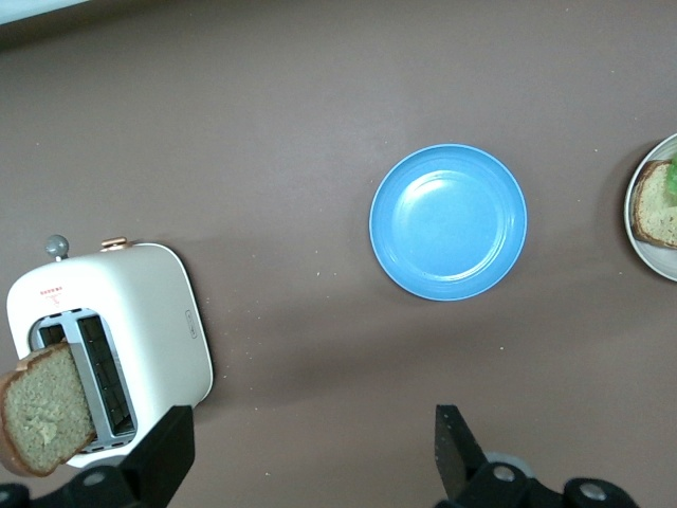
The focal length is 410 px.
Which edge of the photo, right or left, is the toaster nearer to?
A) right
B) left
B
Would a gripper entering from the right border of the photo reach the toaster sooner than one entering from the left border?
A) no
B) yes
A
